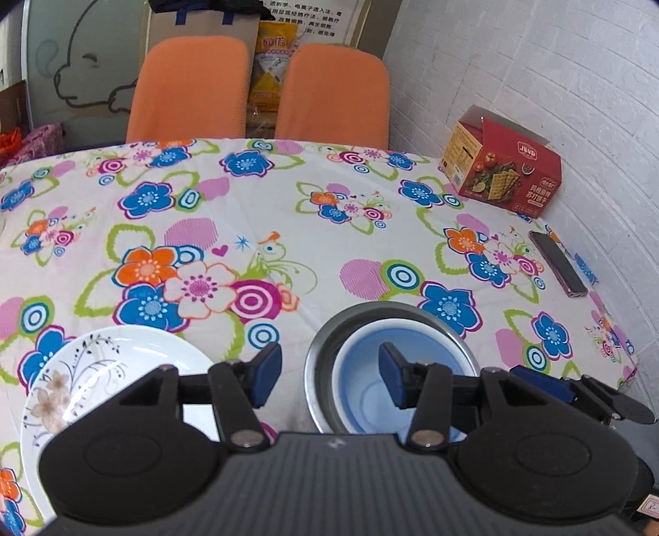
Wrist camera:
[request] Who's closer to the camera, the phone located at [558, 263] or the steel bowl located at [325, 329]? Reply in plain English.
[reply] Of the phone located at [558, 263] and the steel bowl located at [325, 329], nearest the camera position is the steel bowl.
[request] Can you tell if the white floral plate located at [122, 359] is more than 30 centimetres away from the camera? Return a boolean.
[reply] false
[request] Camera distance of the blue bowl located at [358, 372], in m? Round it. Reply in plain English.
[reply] Looking through the camera, the blue bowl located at [358, 372] is about 0.24 metres away.
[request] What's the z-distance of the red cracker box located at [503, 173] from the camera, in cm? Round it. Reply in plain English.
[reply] Looking through the camera, the red cracker box located at [503, 173] is about 50 centimetres away.
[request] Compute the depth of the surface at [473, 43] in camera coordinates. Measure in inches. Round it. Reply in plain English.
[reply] From the lens, the surface at [473, 43] is about 27 inches away.
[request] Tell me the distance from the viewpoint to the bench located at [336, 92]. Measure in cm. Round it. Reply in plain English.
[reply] The depth of the bench located at [336, 92] is 86 centimetres.
